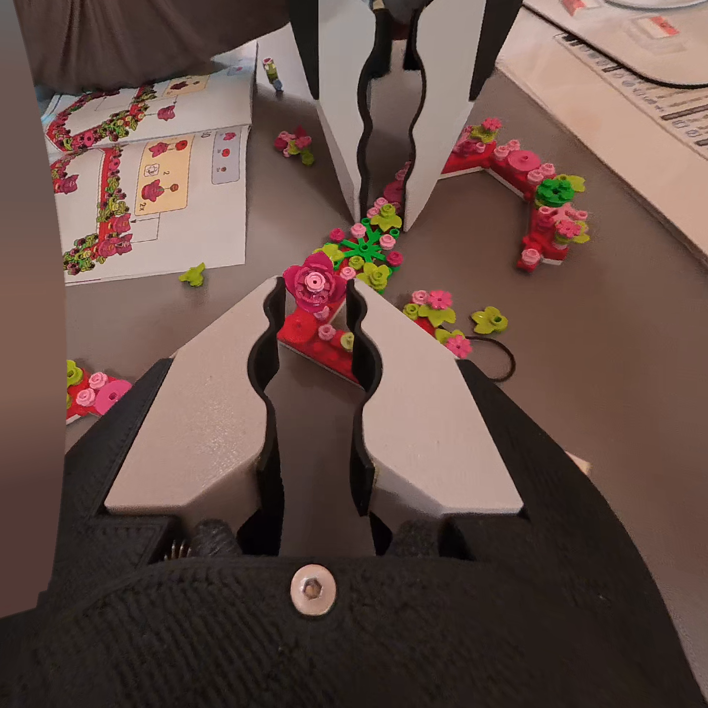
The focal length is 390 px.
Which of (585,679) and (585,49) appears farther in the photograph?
(585,49)

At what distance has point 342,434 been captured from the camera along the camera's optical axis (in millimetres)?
165

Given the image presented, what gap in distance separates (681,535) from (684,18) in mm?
339

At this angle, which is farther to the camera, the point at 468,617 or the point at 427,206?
the point at 427,206

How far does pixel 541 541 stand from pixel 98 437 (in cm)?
7.8

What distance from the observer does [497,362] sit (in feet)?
0.576

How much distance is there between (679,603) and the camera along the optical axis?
14.0 centimetres

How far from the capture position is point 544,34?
28.3 centimetres

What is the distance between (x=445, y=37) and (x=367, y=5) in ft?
0.135

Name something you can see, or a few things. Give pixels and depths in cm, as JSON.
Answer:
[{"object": "red segment", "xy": [92, 396], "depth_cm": 15.8}]

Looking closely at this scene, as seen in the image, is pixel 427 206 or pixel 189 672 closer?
pixel 189 672

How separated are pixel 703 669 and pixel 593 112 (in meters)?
0.265

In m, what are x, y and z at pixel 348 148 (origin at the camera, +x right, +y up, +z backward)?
(-0.004, 0.099, -0.180)

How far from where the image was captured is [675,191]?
0.210 m

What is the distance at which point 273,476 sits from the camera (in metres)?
0.155

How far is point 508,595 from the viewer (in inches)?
2.16

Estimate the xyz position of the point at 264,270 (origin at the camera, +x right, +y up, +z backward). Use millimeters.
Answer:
(-49, 45, -202)

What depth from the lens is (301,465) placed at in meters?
0.160
